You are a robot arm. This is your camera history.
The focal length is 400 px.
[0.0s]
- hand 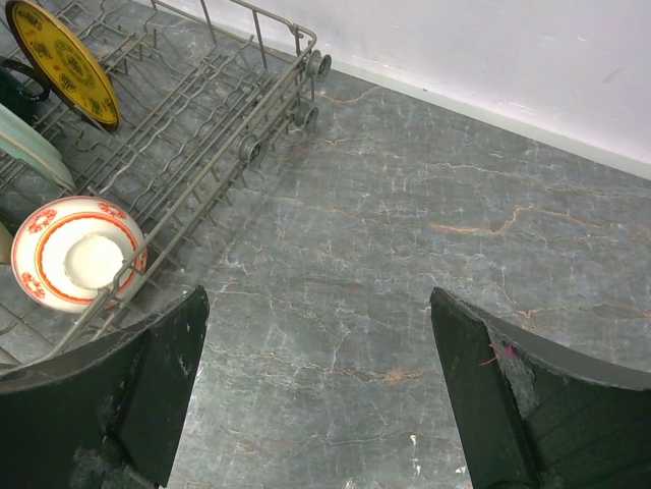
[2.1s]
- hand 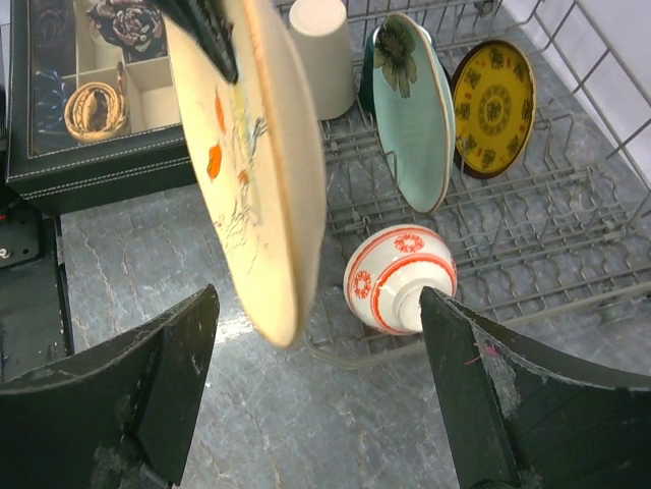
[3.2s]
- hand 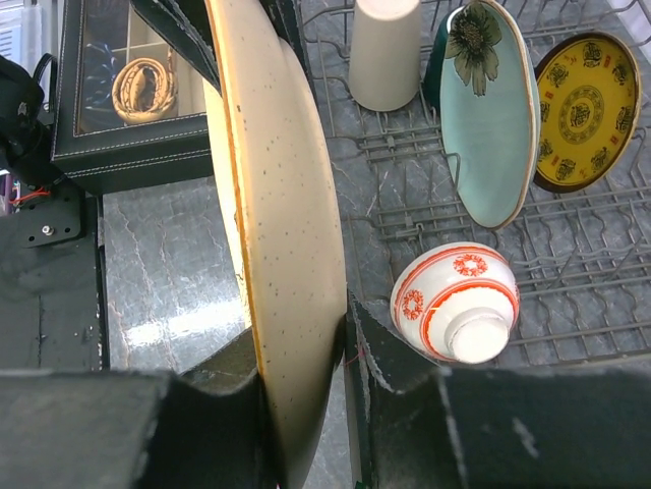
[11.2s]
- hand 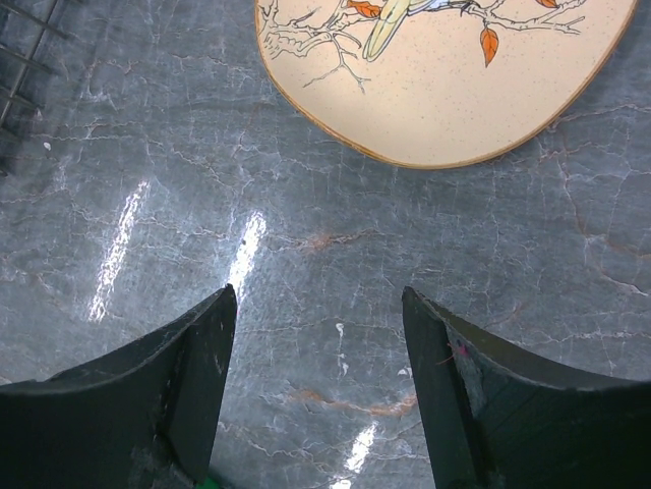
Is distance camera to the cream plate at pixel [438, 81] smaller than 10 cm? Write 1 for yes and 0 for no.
0

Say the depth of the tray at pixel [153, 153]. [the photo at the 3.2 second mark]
41.1 cm

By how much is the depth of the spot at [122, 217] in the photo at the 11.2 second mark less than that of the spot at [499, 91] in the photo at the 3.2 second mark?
4.5 cm

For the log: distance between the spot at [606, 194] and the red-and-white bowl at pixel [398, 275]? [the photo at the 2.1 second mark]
33.8 cm

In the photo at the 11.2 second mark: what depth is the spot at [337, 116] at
23.1 cm

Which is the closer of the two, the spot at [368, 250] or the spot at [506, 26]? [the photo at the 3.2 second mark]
the spot at [506, 26]

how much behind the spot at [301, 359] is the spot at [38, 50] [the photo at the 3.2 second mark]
45.4 cm

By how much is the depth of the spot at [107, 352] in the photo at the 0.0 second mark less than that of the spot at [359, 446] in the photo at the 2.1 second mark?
29.2 cm

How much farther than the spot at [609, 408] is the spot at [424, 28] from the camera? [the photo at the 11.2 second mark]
18.7 cm

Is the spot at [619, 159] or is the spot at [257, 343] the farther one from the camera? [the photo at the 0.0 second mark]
the spot at [619, 159]

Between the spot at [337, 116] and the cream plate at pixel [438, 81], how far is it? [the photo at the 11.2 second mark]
6.2 cm

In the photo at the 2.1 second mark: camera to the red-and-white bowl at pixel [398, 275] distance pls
34.7 cm

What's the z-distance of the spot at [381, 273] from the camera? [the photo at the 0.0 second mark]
42.6 cm

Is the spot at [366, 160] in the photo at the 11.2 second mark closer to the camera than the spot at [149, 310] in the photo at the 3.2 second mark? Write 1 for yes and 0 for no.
1

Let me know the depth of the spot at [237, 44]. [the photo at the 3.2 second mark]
7.9 cm

